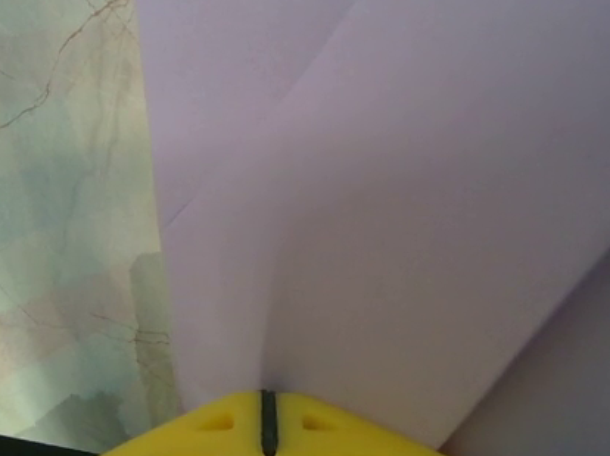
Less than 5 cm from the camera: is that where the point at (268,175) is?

No.

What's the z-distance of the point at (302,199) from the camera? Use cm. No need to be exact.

7

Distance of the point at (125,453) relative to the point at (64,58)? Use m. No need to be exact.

0.07

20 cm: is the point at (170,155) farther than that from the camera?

No.

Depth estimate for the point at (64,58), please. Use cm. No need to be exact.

10

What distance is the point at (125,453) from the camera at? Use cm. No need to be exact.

7

